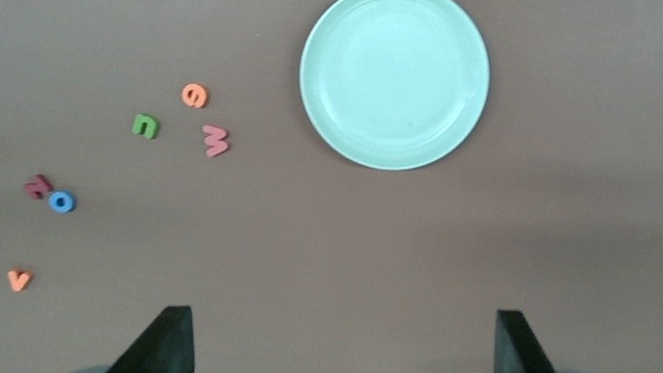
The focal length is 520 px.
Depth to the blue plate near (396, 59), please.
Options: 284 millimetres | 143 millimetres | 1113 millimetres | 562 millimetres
562 millimetres
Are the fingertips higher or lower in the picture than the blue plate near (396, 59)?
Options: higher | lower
lower
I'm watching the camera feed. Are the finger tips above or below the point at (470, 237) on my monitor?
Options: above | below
below
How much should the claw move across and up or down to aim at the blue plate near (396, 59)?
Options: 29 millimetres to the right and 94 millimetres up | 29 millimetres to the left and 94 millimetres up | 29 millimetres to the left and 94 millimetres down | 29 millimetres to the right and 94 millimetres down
29 millimetres to the right and 94 millimetres up
